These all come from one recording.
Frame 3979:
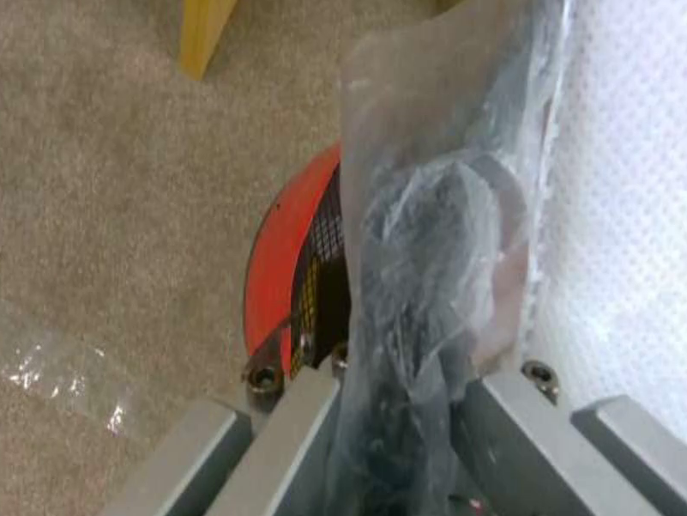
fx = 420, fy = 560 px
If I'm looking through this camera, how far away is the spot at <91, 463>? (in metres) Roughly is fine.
approximately 0.32 m
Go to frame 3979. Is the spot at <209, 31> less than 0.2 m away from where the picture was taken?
no
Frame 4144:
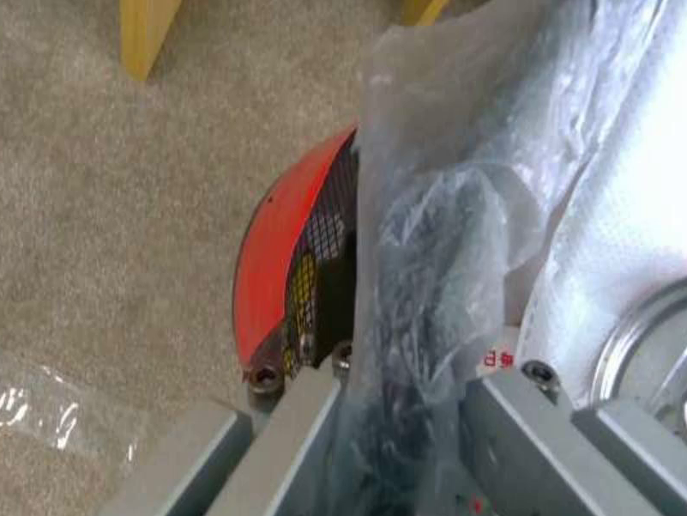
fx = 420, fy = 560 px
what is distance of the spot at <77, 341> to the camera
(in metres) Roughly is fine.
approximately 0.34 m
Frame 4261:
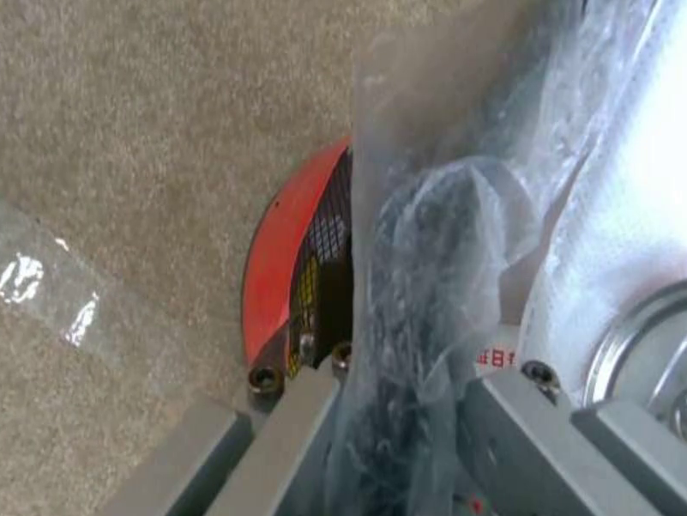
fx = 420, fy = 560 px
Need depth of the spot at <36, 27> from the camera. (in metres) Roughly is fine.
approximately 0.26 m
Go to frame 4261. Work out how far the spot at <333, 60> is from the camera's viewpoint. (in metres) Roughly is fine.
approximately 0.36 m
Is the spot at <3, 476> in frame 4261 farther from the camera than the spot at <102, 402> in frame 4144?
no
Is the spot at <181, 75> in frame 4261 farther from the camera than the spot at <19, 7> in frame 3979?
no
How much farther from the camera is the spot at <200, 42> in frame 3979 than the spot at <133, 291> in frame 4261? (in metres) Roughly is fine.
0.11 m
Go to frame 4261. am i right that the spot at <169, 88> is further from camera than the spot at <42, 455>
yes
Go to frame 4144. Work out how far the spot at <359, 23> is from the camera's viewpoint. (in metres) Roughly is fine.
approximately 0.55 m
